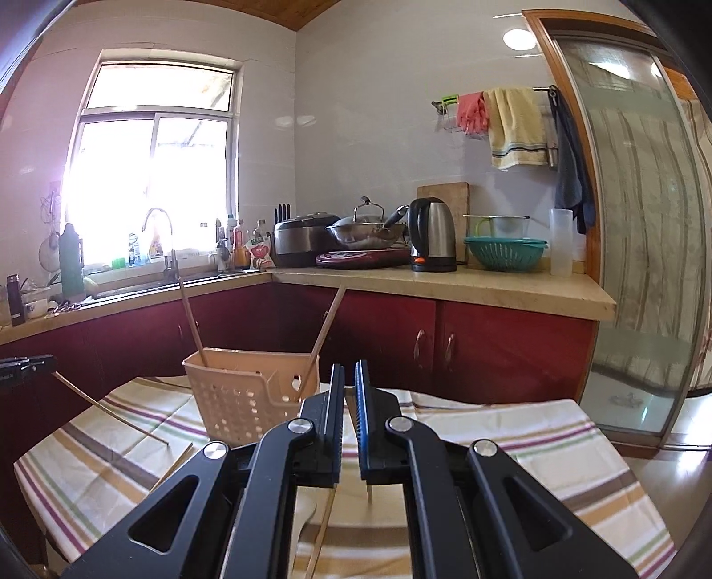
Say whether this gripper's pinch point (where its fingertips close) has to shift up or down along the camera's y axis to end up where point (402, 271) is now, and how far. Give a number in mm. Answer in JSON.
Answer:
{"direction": "up", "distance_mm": 145}

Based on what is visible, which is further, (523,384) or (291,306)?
(291,306)

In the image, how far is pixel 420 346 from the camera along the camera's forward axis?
0.670m

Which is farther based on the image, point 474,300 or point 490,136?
point 490,136

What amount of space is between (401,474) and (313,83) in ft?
7.185

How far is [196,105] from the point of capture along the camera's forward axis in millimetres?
1255

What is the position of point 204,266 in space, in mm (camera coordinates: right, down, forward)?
(-812, -221, 1387)

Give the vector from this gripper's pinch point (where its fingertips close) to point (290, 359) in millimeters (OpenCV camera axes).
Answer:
(-78, 36, 226)

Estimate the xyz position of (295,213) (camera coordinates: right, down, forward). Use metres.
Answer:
(-0.372, -0.650, 1.840)

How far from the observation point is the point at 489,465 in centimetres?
5.7

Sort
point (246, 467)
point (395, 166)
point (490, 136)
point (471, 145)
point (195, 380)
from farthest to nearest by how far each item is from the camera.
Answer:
point (395, 166)
point (471, 145)
point (490, 136)
point (195, 380)
point (246, 467)

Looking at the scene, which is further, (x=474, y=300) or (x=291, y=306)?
(x=291, y=306)

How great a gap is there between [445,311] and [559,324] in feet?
0.900

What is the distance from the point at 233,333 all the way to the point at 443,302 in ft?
2.566

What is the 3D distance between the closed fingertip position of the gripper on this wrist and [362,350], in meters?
0.700

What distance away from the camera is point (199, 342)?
362 mm

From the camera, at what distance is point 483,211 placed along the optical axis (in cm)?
100.2

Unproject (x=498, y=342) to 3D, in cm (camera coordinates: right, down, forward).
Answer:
(33.9, 8.5, 54.5)

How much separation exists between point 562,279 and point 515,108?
67.8cm

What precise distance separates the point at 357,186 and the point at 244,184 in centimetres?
72.5

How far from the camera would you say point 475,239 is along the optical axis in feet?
2.612

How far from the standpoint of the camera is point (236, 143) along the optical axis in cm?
143.9

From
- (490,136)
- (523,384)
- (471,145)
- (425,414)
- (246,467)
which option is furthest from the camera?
(471,145)

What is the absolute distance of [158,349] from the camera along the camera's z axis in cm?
76.8

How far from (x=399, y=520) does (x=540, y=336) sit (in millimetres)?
462

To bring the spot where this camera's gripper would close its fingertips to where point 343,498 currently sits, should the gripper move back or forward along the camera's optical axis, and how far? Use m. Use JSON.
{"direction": "forward", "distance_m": 0.140}

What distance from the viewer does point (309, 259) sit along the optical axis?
3.892 feet
